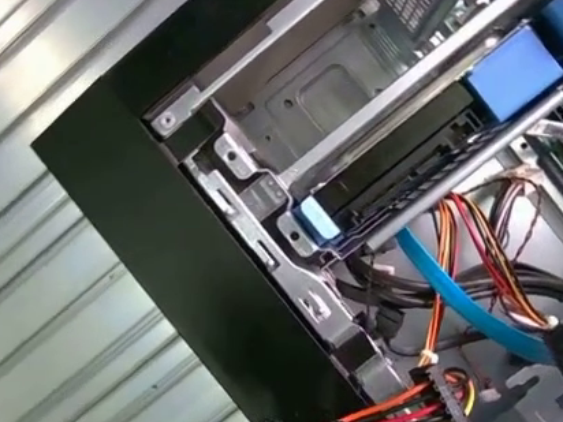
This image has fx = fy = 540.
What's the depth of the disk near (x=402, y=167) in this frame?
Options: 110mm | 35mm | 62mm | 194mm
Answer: 194mm
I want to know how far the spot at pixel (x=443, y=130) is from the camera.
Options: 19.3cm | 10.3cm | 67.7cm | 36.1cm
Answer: 19.3cm
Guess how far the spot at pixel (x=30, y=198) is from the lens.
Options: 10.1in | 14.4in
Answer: 14.4in
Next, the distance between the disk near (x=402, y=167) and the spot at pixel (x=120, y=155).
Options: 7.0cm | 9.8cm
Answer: 9.8cm
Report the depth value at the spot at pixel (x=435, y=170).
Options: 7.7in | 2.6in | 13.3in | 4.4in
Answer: 7.7in
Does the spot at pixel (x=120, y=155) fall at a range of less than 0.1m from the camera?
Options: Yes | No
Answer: No
